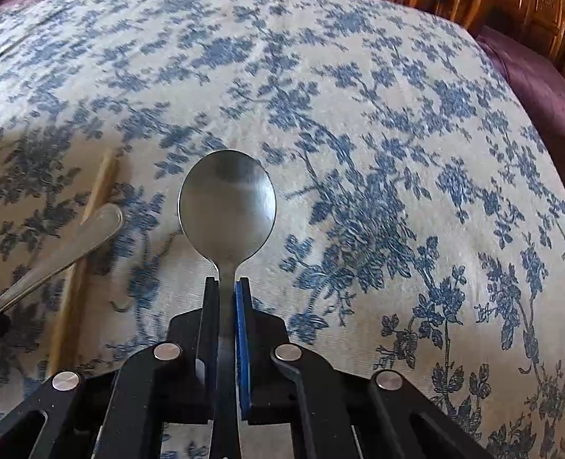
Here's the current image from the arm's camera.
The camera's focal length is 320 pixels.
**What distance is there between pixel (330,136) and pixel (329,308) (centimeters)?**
Just about 11.9 centimeters.

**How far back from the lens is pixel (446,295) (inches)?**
About 6.3 inches from the camera.

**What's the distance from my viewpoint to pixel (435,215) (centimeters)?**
Approximately 18.8 centimeters.

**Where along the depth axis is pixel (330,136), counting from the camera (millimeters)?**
Its depth is about 214 millimeters.

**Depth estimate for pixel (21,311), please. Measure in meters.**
Its depth is about 0.125 meters.

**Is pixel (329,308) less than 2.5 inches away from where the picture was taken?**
No

